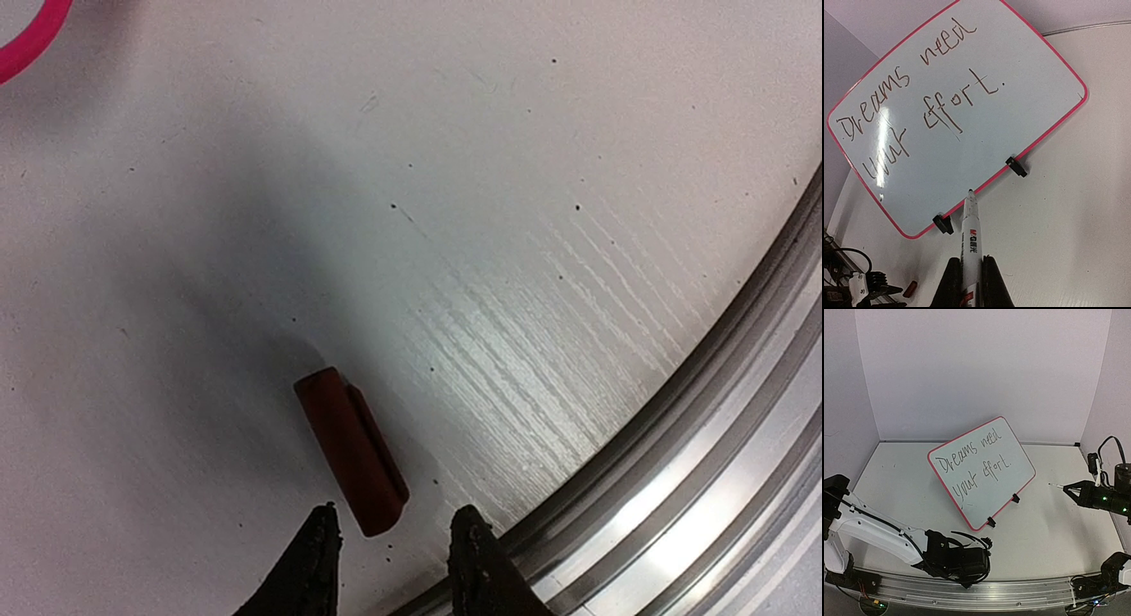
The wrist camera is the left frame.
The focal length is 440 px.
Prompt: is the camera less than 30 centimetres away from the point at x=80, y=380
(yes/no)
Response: Yes.

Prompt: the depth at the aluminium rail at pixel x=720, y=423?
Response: Maybe 9.6 centimetres.

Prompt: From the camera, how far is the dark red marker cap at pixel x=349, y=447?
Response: I'd say 9.8 centimetres.

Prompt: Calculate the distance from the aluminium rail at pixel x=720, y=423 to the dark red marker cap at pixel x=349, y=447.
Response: That's roughly 10.1 centimetres.

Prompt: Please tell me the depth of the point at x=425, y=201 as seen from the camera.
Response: Roughly 10.5 centimetres.

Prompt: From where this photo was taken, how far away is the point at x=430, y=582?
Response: Looks like 10.6 centimetres.

